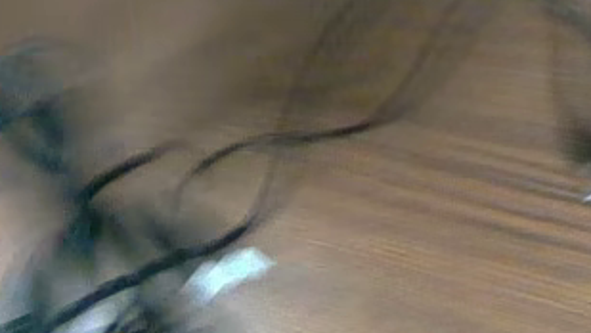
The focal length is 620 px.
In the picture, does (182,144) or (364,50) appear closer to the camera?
(364,50)

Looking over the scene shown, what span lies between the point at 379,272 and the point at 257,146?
0.095m

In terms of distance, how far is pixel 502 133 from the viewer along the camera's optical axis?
0.270 meters

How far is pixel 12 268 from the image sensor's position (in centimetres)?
40.3

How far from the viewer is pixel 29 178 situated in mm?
411

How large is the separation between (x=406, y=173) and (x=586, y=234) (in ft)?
0.276

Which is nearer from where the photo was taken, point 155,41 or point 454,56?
point 454,56

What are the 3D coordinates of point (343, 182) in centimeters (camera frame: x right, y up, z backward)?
(2.4, -0.8, -30.4)

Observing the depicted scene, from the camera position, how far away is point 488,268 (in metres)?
0.263

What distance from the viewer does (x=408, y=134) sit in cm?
29.2

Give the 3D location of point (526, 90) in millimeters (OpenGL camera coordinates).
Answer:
(104, 34, -268)

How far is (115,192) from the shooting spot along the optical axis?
373 mm

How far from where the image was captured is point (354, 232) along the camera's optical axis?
11.67 inches

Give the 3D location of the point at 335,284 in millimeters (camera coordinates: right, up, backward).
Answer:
(20, -56, -297)

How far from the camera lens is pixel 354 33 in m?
0.316

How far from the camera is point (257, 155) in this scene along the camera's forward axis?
0.331 m

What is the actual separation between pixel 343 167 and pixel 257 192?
5.0cm

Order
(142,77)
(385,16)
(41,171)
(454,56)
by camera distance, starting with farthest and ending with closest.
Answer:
1. (41,171)
2. (142,77)
3. (385,16)
4. (454,56)

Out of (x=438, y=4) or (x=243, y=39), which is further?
(x=243, y=39)

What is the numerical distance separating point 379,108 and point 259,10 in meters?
0.097

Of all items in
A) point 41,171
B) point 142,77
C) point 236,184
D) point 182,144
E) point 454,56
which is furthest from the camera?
point 41,171

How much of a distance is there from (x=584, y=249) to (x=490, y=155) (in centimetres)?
5.6

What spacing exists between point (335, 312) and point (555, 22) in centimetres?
16.8
